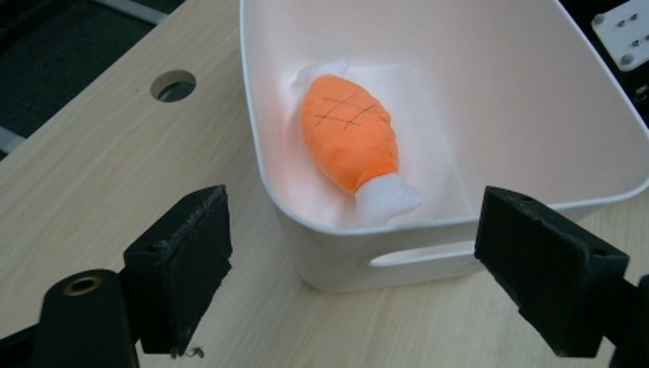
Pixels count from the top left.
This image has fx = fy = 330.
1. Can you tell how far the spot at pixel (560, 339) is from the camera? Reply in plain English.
Roughly 7.1 cm.
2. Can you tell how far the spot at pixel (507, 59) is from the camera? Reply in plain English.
Roughly 25.2 cm.
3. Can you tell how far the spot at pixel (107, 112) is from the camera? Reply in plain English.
Roughly 34.4 cm.
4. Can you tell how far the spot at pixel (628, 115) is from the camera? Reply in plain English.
Roughly 16.5 cm.
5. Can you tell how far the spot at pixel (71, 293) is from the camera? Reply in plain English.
Roughly 6.0 cm.
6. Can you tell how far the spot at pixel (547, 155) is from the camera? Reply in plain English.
Roughly 21.8 cm.
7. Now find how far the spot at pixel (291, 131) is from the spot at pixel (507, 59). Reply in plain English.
About 19.4 cm, straight-line.
